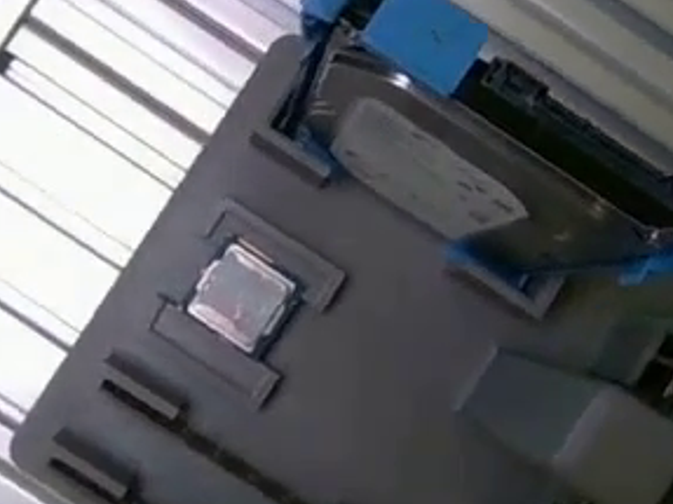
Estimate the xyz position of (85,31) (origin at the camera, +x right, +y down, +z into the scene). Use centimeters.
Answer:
(-10.1, -8.9, 36.9)

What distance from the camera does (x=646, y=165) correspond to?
0.229m

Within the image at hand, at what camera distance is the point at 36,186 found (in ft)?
1.202

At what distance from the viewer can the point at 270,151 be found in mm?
350

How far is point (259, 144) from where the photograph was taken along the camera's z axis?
347mm

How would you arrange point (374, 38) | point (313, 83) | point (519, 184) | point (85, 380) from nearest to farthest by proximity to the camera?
point (374, 38) < point (519, 184) < point (313, 83) < point (85, 380)

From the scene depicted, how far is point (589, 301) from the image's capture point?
37.8 centimetres

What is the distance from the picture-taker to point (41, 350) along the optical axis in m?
0.366

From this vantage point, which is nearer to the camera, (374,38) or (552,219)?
(374,38)

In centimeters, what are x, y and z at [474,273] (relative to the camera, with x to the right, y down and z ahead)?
(4.9, 0.8, 33.8)

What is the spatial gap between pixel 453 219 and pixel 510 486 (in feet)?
0.394

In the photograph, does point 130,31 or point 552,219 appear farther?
point 130,31

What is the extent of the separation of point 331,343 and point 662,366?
12.2 cm

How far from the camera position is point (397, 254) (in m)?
0.370

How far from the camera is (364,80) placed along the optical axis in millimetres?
240

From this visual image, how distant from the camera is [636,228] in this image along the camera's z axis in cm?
23.2

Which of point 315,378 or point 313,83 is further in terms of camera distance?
point 315,378

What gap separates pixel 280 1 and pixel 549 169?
183 millimetres

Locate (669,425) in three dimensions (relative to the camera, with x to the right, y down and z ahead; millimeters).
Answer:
(84, 44, 241)

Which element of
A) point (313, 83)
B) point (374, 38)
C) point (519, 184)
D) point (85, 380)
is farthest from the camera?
point (85, 380)

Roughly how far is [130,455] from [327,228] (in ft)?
0.390

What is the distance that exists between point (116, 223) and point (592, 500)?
0.698 ft

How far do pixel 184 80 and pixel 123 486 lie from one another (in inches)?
6.34
